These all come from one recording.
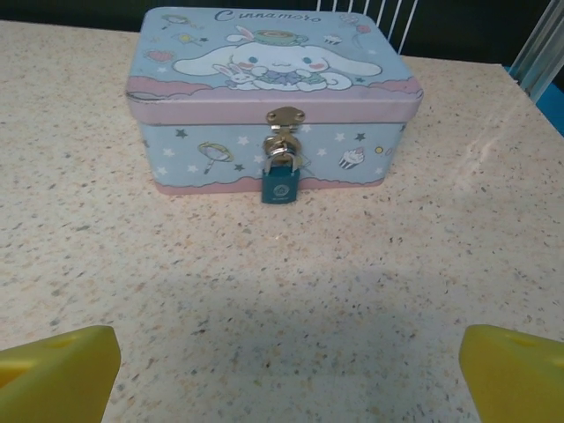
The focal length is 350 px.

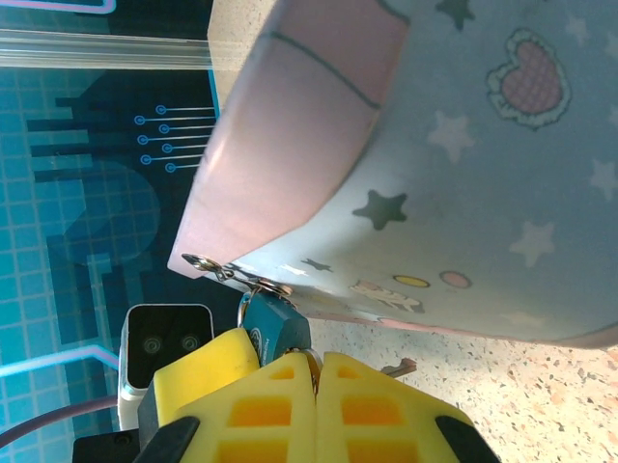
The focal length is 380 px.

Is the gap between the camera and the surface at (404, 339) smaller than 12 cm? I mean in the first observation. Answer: Nope
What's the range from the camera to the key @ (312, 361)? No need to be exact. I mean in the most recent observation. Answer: 9 cm
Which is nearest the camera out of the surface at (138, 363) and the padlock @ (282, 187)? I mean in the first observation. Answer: The surface at (138, 363)
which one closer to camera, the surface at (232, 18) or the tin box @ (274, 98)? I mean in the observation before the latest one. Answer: The tin box @ (274, 98)
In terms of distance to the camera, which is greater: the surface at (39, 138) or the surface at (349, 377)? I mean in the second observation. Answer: The surface at (39, 138)
